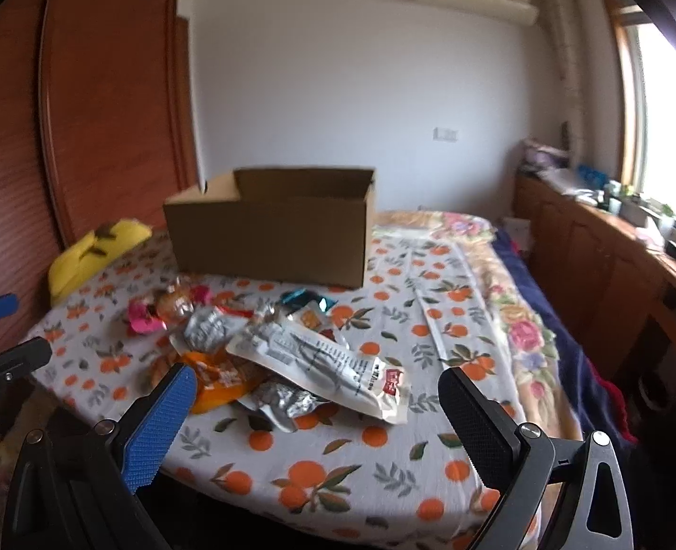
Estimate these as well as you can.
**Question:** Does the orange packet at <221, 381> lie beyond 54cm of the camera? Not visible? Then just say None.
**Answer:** no

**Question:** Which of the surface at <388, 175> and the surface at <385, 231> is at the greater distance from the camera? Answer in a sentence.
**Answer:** The surface at <388, 175> lies farther out.

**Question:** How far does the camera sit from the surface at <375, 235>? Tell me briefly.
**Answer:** Around 55.6cm.

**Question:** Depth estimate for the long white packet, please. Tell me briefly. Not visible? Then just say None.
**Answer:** Roughly 24.0cm from the viewpoint.

